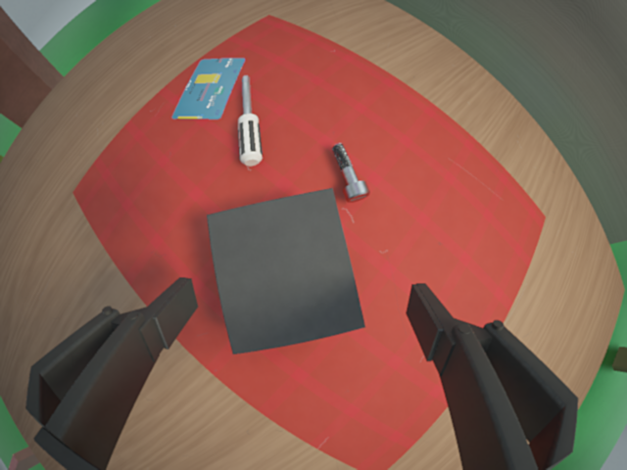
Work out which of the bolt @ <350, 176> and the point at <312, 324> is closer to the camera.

The point at <312, 324>.

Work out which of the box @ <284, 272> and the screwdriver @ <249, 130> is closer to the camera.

The box.

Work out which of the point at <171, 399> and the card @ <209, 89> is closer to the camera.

The point at <171, 399>.

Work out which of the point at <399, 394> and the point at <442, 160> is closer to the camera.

The point at <399, 394>.

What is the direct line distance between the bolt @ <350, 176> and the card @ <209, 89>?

167 mm.

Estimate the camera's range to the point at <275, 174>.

194 mm.

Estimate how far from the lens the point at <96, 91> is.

213 mm.

